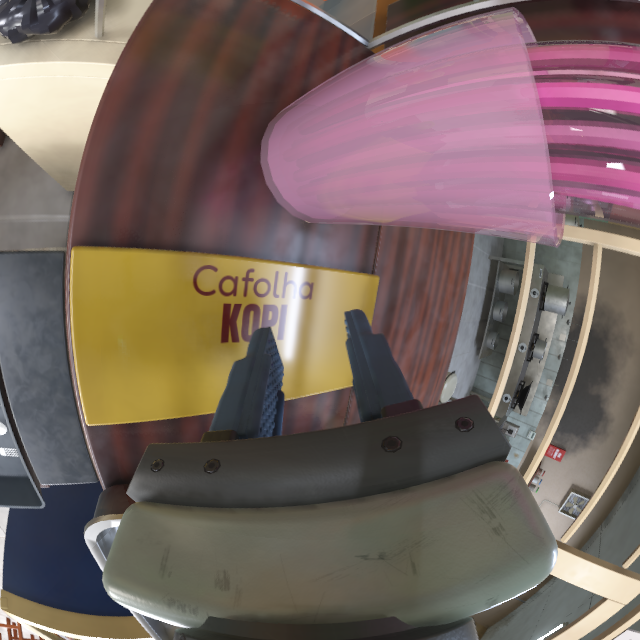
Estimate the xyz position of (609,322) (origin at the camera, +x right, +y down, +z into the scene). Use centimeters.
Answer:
(346.0, 3.0, 206.2)

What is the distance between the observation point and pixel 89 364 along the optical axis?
0.11 m

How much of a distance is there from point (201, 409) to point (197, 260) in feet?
0.30

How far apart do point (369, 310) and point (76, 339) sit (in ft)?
0.69

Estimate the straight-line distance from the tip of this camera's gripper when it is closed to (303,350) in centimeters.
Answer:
4.8

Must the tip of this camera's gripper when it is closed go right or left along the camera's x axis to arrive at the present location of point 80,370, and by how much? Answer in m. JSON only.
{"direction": "left", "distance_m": 0.122}

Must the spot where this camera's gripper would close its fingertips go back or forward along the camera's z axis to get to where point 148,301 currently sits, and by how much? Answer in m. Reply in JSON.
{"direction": "back", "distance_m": 0.027}

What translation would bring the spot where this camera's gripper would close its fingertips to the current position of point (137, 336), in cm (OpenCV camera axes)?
(-9.2, -0.3, -2.7)

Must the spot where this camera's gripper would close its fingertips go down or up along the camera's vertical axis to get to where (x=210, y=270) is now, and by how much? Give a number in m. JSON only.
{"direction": "up", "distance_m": 0.039}

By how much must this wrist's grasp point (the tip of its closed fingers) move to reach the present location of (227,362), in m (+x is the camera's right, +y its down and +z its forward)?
(-0.052, 0.015, 0.011)

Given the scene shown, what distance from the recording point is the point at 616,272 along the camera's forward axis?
6.411ft

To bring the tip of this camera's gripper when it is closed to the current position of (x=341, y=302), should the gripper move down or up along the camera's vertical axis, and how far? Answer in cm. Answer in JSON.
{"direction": "up", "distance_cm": 2.5}

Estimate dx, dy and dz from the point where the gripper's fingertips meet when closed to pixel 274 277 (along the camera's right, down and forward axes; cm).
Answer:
(-2.4, -3.8, 1.7)

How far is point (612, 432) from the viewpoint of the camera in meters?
1.88

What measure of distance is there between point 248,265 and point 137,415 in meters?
0.11

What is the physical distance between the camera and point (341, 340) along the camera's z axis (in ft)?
0.72

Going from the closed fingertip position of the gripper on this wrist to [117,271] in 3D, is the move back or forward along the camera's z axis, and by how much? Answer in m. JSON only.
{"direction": "back", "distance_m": 0.041}

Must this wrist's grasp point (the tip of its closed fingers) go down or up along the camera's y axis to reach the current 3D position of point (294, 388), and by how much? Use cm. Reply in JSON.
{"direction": "down", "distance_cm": 3.9}

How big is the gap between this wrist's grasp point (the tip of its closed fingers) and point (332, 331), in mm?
61

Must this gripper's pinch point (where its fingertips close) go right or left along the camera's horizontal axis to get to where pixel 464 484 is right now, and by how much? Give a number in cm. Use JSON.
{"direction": "right", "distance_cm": 3.2}
